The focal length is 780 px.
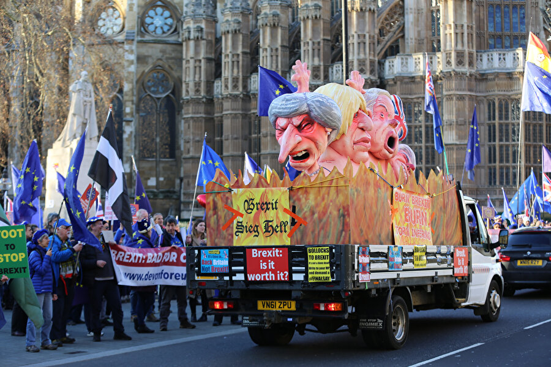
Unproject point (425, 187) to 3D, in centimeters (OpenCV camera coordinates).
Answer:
(210, 5, 1090)

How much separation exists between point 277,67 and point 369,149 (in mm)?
23857

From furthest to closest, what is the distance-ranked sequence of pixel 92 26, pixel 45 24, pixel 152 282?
1. pixel 92 26
2. pixel 45 24
3. pixel 152 282

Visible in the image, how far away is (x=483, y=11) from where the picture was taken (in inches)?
1329

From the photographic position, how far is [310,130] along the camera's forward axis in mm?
10523

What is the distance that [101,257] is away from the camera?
11461 millimetres

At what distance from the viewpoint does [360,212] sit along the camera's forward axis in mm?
9328

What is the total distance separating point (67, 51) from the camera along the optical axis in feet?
107

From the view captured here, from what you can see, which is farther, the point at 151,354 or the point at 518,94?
the point at 518,94

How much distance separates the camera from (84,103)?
74.5ft

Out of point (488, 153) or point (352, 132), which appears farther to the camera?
point (488, 153)

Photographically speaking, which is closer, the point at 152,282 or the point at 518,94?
the point at 152,282

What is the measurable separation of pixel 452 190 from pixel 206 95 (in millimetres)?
26791

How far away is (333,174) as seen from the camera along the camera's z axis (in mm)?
9273

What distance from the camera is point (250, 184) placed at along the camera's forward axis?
32.0 feet

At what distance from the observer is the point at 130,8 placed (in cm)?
4031

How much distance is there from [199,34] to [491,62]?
14108 millimetres

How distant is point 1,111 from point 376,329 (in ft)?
80.5

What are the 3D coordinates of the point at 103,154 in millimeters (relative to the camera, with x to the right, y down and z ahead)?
(-2840, -476, 12836)

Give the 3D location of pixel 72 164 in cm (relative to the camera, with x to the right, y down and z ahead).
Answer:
(-308, -29, 1179)

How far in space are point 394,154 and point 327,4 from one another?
24.0 m

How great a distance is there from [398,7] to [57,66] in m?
15.4

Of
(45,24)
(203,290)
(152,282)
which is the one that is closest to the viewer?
(203,290)
